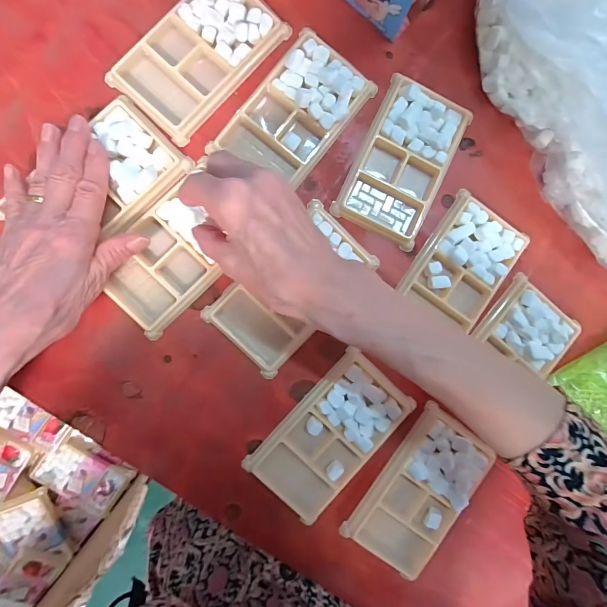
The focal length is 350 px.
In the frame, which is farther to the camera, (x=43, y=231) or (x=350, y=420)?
(x=350, y=420)

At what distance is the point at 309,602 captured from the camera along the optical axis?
0.313 m

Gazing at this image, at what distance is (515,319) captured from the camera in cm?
30.4

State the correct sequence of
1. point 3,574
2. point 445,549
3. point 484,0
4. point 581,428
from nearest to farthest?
point 581,428 < point 484,0 < point 445,549 < point 3,574

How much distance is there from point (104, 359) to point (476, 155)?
370 millimetres

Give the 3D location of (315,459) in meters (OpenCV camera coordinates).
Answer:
(0.011, 0.128, 0.306)

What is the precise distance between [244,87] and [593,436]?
1.132 ft

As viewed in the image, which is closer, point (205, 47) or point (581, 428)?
point (581, 428)

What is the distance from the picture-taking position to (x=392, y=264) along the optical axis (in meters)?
0.312

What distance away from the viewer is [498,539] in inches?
12.97

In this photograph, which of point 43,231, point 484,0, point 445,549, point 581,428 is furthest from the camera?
point 445,549

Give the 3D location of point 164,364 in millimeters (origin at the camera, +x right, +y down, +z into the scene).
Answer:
(-114, 49, 304)

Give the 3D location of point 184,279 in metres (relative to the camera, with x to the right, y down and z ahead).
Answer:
(-0.098, -0.022, 0.299)

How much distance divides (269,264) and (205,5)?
23.7cm

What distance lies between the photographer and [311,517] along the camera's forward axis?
0.314 m

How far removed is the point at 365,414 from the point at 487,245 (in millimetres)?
183

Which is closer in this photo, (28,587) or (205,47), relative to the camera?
(205,47)

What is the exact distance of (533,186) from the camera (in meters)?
0.310

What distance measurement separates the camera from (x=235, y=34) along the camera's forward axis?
279mm

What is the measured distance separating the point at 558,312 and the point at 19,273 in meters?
0.426

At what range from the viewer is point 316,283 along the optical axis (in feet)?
0.659

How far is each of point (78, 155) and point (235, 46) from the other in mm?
152

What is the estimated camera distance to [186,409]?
1.005ft
